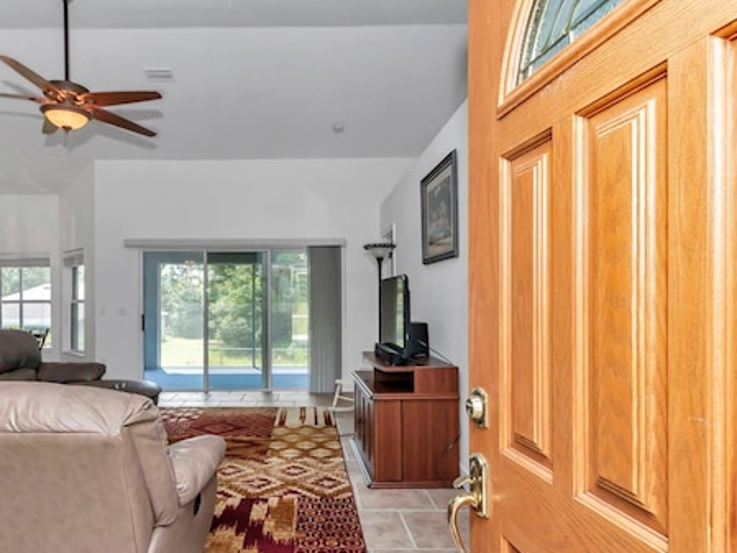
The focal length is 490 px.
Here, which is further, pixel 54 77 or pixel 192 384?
pixel 192 384

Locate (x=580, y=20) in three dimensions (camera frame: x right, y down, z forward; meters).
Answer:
(0.31, -0.38, 0.79)

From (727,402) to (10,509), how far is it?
158 cm

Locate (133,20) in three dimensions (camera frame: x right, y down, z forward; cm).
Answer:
(-182, -197, 361)

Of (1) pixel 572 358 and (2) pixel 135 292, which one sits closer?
(1) pixel 572 358

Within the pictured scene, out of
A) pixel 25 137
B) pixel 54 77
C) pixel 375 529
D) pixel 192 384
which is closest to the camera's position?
pixel 375 529

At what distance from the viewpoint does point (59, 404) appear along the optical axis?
120 cm

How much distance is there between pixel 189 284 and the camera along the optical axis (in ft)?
20.4

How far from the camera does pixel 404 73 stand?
4.65m

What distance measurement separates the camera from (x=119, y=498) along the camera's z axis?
49.0 inches

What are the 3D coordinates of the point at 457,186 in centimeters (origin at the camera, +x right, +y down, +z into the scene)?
(58, -61, 344)

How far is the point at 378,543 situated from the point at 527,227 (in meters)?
2.13

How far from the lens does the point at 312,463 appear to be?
3.58 m

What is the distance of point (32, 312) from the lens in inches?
277

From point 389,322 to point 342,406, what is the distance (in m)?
1.98

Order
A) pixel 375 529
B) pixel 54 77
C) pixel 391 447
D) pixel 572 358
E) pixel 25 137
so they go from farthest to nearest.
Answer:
pixel 25 137
pixel 54 77
pixel 391 447
pixel 375 529
pixel 572 358

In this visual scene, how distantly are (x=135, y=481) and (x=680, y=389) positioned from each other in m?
1.30

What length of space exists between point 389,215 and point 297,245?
1275 millimetres

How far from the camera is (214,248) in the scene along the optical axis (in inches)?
242

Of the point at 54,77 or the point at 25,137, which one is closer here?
the point at 54,77

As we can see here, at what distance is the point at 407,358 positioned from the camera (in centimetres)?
352

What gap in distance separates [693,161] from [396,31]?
402 centimetres

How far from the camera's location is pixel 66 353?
6629mm
